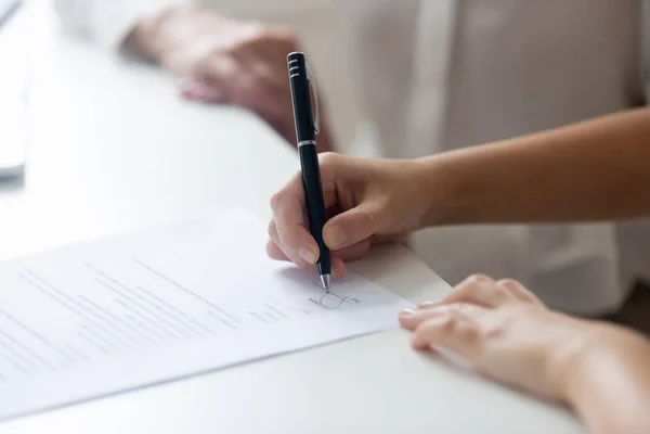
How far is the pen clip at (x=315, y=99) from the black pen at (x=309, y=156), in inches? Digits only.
1.9
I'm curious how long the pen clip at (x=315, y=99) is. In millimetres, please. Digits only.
41
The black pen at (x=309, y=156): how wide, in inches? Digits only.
0.4
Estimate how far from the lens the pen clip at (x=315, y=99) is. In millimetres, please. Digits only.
688
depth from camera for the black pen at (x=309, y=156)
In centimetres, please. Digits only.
65.4
